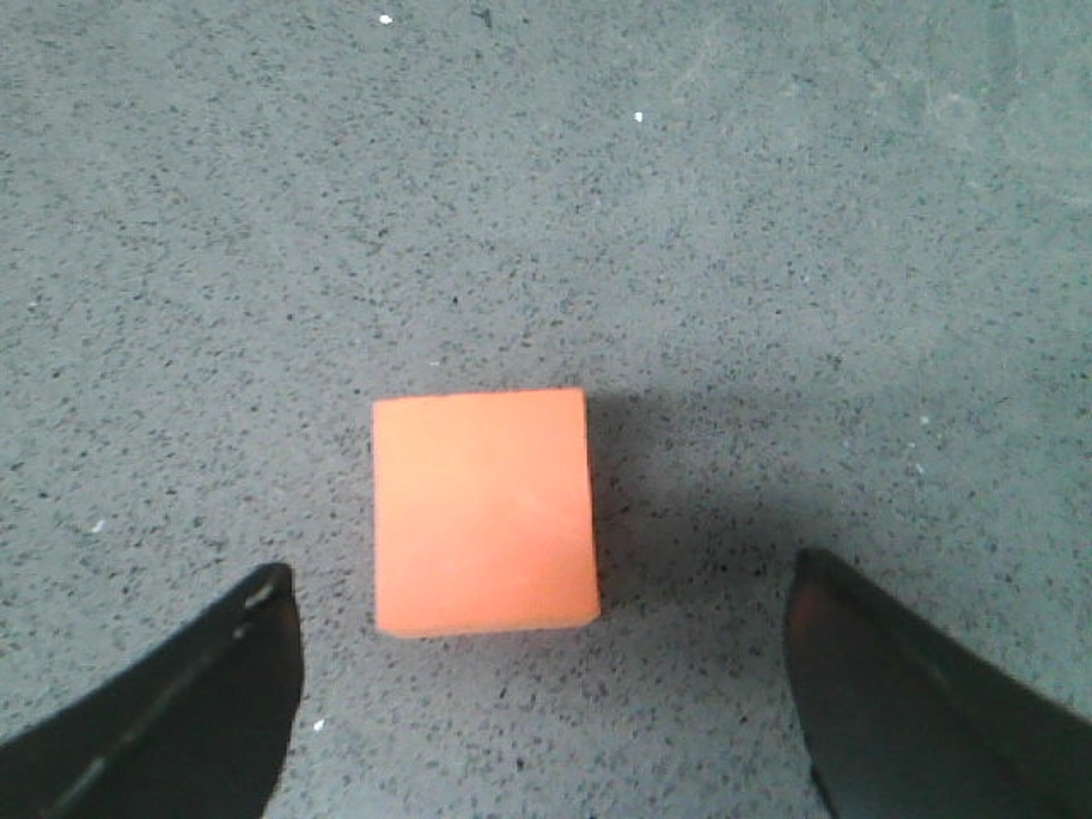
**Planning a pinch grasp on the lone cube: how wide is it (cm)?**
5.8 cm

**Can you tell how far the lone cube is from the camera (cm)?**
22.5 cm

